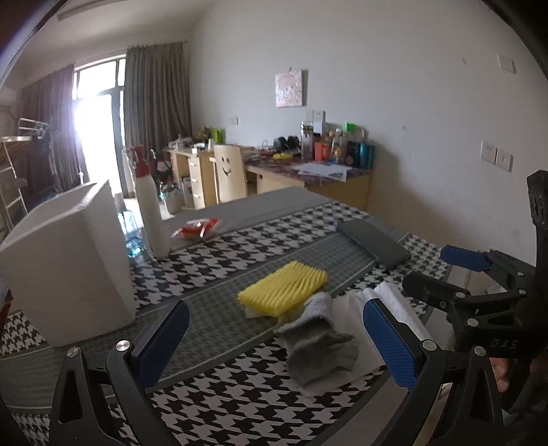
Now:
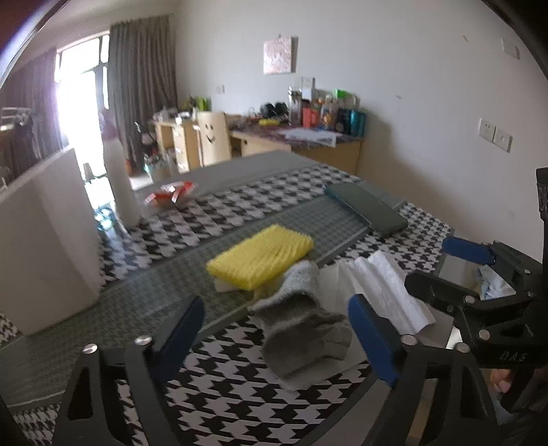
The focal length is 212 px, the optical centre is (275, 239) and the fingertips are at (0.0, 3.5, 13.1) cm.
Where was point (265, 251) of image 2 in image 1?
[287, 284]
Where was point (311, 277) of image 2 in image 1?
[326, 305]
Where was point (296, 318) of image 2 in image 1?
[315, 337]
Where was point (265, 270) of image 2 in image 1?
[288, 300]
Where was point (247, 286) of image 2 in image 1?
[274, 313]
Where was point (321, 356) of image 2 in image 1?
[334, 368]
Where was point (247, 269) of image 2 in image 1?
[273, 299]
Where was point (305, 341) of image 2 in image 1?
[321, 357]
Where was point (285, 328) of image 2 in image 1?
[306, 345]
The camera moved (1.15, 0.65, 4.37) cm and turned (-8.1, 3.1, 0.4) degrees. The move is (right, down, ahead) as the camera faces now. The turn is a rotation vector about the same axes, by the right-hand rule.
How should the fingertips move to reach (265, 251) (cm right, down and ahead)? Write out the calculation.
In image 1: (287, 284)
Lens distortion: small
Corrected for the turn = (287, 284) rotated by (8.1, -3.1, -0.4) degrees = (276, 253)
Disparity in x = 276 - 265 = 11 px
Pixels from centre = 276 - 275 = 1 px
Depth = (focal length * move right - pixels from centre * move ahead) / disparity = (212 * 1.15 - 1 * 4.37) / 11 = (243.8 - 4.37) / 11 = 239.43 / 11 = 21.8 cm
Right of the camera = (x - centre x) * depth / focal length = (265 - 275) * 21.8 / 212 = -1.0 cm
Down from the camera = (y - centre y) * depth / focal length = (251 - 239) * 21.8 / 212 = 1.2 cm
Offset = (right, down, depth) - fingertips = (-1.0, 1.2, 21.8) - (0.0, 3.5, 13.1) = (-1.0, -2.3, 8.7) cm
Would closing now pinch that exact spot? no
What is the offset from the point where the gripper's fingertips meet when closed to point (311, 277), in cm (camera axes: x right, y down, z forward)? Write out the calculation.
In image 1: (326, 305)
Lens distortion: small
Corrected for the turn = (326, 305) rotated by (8.1, -3.1, -0.4) degrees = (313, 272)
Disparity in y = 272 - 277 = -5 px, too small to triangulate
Depth ≈ 16.8 cm
Right of the camera ≈ 3.0 cm
Down from the camera ≈ 3.1 cm
Offset = (right, down, depth) - fingertips = (3.0, 3.1, 16.8) - (0.0, 3.5, 13.1) = (3.0, -0.4, 3.7) cm
Would closing now pinch that exact spot? no
